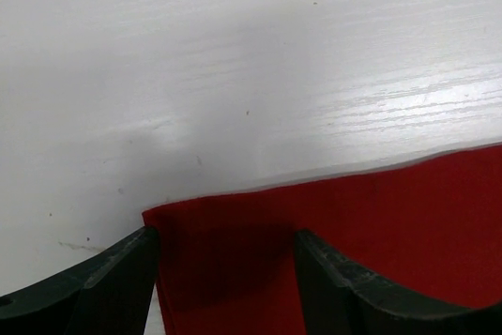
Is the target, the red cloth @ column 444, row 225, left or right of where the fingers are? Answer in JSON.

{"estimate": "right"}

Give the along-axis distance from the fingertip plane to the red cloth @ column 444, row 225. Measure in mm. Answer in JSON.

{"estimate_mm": 7}

